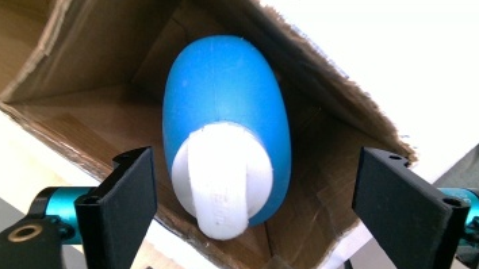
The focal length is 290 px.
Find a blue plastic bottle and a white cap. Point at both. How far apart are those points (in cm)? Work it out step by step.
Blue plastic bottle: pixel (225, 119), depth ≈ 10.1 cm
White cap: pixel (221, 165), depth ≈ 8.2 cm
Gap in the image plane ≈ 1.5 cm
Depth gap = 10.1 − 8.2 = 1.9 cm
Distance = √(gap in the image plane² + depth gap²) = √(1.5² + 1.9²) = 2.4 cm
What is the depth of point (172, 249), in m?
0.341
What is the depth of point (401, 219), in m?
0.079
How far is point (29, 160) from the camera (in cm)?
30.9
